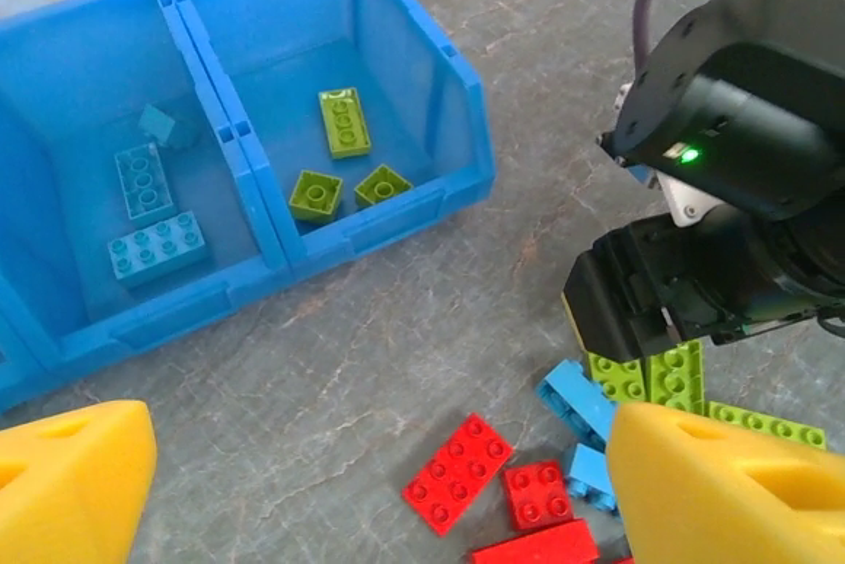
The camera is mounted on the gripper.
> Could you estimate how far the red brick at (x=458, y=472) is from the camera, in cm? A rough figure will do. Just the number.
33
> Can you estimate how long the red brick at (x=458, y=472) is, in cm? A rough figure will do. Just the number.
6
